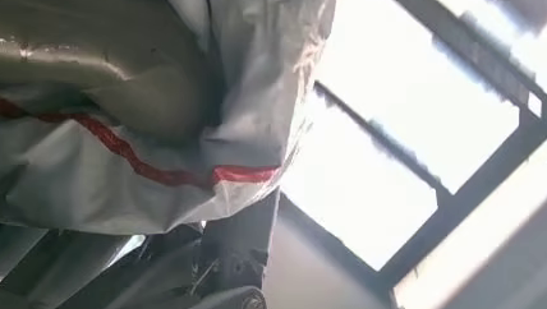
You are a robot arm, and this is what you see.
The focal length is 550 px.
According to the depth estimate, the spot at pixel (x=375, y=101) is 9.1 feet from the camera.
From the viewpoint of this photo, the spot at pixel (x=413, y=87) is 9.0 feet away.
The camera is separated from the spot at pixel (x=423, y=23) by 9.1 feet.
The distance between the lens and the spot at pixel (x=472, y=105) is 8.8 feet.
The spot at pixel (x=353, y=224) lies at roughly 8.7 feet from the camera.
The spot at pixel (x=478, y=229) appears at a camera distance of 8.3 feet.
